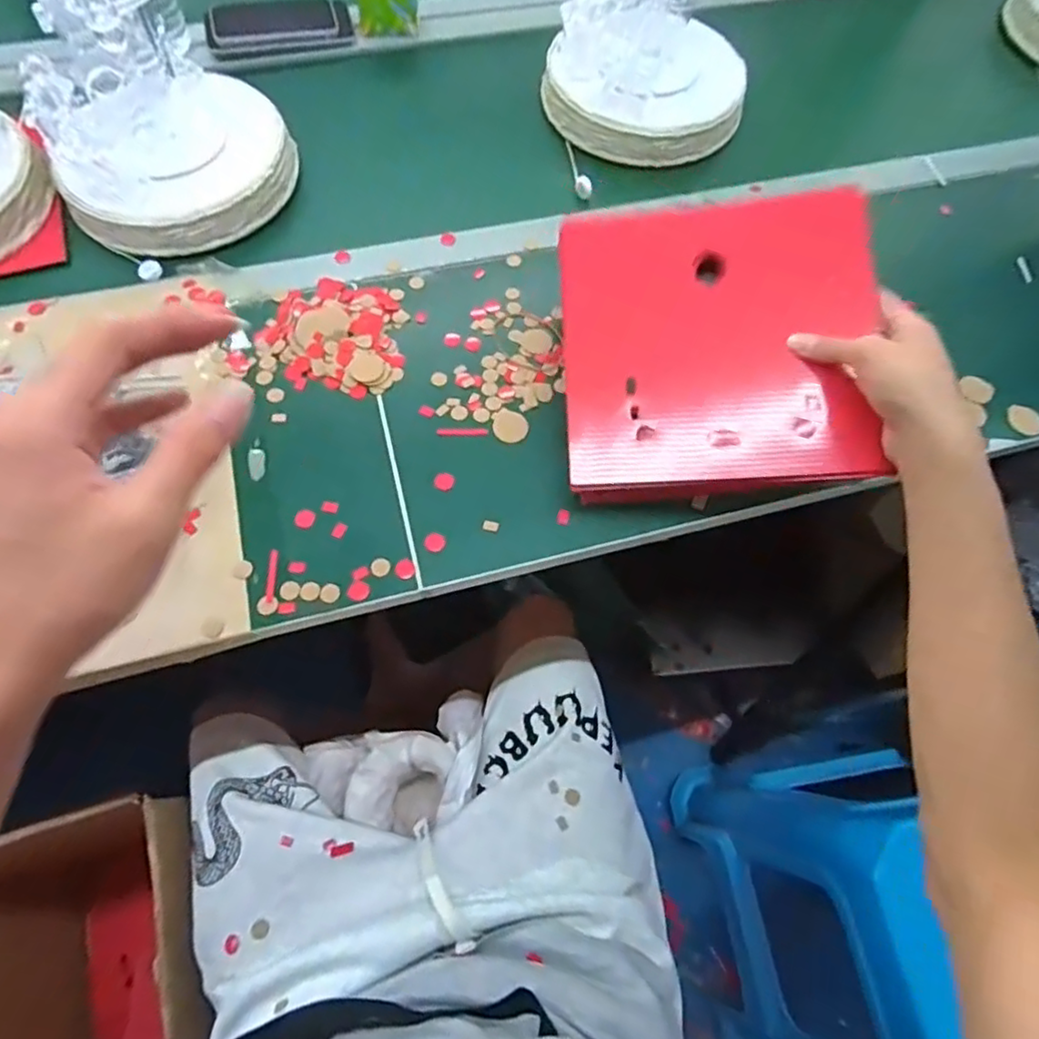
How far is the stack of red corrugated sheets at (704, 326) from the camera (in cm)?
46.7
